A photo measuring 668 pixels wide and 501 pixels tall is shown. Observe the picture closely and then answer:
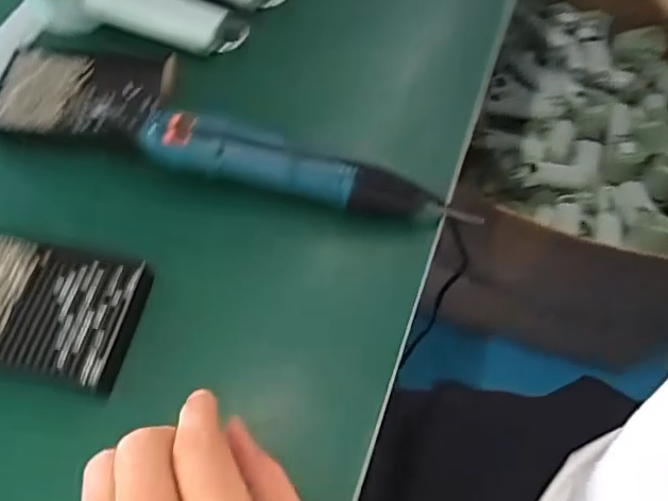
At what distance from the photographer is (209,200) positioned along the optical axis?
0.432 metres

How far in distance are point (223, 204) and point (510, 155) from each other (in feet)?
2.432

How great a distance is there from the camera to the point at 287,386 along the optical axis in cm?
53.3

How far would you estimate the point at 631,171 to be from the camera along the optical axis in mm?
1148

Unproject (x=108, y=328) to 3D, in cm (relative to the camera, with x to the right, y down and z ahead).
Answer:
(-14.5, 5.0, 37.3)

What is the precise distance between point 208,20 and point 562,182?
2.548 feet

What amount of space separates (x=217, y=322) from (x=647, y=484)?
1.046 feet

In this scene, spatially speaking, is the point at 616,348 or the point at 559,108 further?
the point at 559,108

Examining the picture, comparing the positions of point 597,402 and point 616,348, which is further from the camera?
point 616,348

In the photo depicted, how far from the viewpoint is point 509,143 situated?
3.474 ft

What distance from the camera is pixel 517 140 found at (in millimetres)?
1066

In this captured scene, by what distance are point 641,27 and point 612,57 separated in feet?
0.248

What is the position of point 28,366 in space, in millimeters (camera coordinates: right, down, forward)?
(-191, 73, 358)

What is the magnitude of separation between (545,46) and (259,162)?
3.287 ft

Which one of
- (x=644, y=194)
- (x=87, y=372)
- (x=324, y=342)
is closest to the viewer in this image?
(x=87, y=372)

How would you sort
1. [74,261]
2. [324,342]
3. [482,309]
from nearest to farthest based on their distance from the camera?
[74,261]
[324,342]
[482,309]

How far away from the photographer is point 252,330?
510 mm

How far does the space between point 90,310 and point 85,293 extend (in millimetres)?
14

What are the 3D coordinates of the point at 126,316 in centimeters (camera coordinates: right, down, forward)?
(-13.4, 4.3, 37.6)

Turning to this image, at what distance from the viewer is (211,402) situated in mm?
261

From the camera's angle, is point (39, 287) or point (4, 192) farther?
point (4, 192)

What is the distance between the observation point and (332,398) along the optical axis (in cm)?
53.8

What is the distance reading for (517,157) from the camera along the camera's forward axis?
105.9cm
